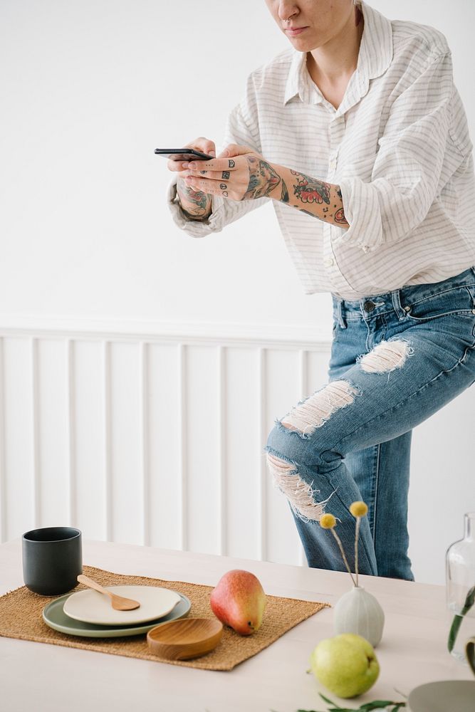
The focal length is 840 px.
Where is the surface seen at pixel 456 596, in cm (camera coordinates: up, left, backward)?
(-27, -25, -96)

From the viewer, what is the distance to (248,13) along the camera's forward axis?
219 cm

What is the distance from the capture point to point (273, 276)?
225 cm

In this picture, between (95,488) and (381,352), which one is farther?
(95,488)

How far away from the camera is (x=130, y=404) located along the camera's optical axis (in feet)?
8.03

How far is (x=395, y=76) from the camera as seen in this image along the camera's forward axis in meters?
1.55

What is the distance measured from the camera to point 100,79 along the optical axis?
2.39 m

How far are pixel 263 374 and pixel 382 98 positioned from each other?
90cm

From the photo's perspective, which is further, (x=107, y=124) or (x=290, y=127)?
(x=107, y=124)

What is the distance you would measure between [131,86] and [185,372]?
0.81 meters

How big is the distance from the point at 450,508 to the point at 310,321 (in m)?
0.59

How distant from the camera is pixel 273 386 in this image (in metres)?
2.25

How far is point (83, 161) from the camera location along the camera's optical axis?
2.43 meters

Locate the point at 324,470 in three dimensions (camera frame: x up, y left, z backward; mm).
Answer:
(-197, -149, -1445)

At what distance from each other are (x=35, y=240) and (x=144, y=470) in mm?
761

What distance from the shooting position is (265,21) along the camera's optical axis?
2180mm

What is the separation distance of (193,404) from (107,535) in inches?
19.4

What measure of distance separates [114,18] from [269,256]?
81 cm

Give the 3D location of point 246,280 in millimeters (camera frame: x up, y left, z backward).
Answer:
(203, -25, -2277)

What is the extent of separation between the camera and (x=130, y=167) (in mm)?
2369

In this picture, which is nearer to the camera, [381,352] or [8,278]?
[381,352]
